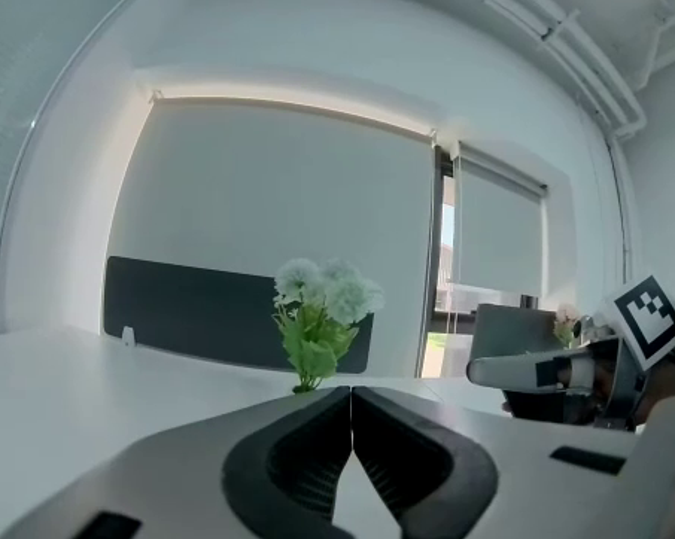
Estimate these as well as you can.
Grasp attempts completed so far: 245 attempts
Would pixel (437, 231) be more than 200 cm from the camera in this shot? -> No
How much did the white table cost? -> Can't tell from the photo
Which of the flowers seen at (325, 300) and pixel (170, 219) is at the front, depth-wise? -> flowers seen at (325, 300)
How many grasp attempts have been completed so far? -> 245 attempts
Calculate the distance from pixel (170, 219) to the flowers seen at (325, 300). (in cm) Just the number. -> 75.7
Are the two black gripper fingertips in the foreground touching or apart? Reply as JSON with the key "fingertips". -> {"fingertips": "touching"}
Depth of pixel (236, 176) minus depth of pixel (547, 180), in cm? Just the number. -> -21.0
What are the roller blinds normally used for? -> Blocking sunlight and giving privacy
